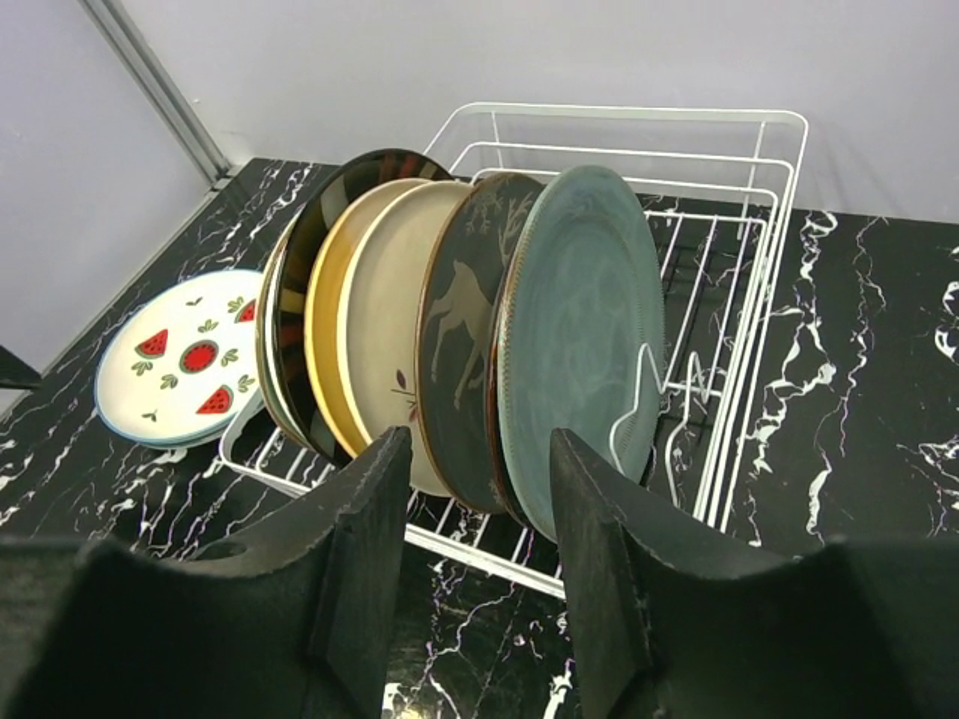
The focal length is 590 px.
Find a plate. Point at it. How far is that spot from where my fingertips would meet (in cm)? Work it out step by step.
Where the fingertips would meet: at (478, 442), depth ≈ 14.9 cm
Plate: at (481, 232), depth ≈ 34.5 cm
Forward = object depth - fingertip depth = 34.5 - 14.9 = 19.6 cm
Right of the fingertips ≈ 0.0 cm
Down from the fingertips ≈ -9.7 cm
Distance = sqrt(forward^2 + right^2 + down^2) = sqrt(19.6^2 + 0.0^2 + (-9.7)^2) = 21.9 cm
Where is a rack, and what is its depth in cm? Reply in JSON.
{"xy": [734, 158], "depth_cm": 50.1}
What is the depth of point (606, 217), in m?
0.344
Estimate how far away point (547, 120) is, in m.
0.576
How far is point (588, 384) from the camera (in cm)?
33.7
